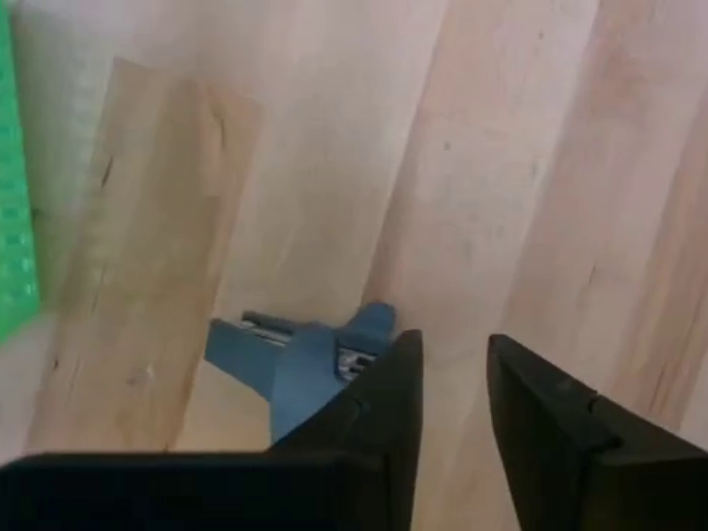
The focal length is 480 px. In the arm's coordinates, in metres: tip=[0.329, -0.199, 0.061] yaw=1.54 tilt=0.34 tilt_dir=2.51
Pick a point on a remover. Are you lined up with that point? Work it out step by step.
Remover: pixel (298, 370)
Going straight down, the gripper lands at: (418, 319)
Gap right in the picture ≈ -0.036 m
Gap up in the picture ≈ -0.006 m
Picture right, in the arm's axes = (cos(yaw), sin(yaw)) = (cos(1.54), sin(1.54)) = (0.031, 1.000)
Picture up, in the arm's axes = (-sin(yaw), cos(yaw)) = (-1.000, 0.031)
Move = gap right · picture right + gap up · picture up = -0.036 · (0.031, 1.000) + (-0.006) · (-1.000, 0.031) = (0.005, -0.036) m
New position = tip + move = (0.329, -0.199) + (0.005, -0.036) = (0.334, -0.235) m
Distance to move = √(0.005² + (-0.036)²) = 0.036 m
Lined up (within 0.02 m)? 0.036 ≥ 0.02, so no
